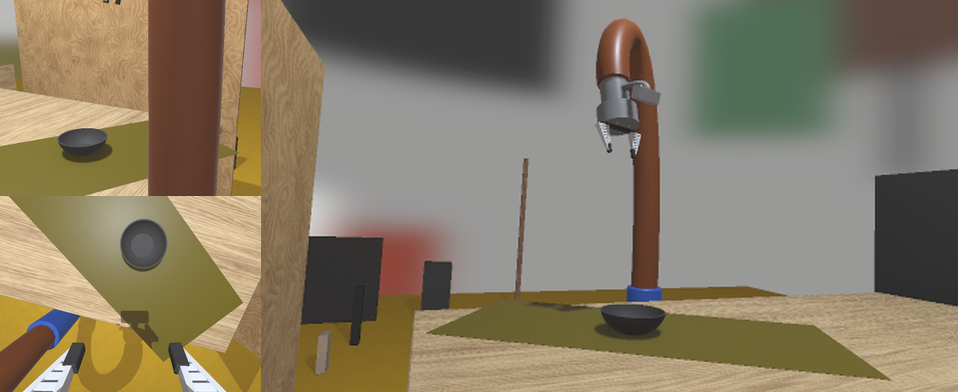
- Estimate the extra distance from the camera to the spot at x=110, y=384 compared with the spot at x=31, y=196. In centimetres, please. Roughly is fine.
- about 100 centimetres
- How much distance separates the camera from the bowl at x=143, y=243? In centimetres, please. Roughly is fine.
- about 38 centimetres
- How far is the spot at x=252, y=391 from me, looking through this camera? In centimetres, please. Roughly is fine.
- about 140 centimetres
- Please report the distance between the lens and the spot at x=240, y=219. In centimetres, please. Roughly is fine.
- about 38 centimetres
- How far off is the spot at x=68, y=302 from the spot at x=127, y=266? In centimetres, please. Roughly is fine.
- about 19 centimetres
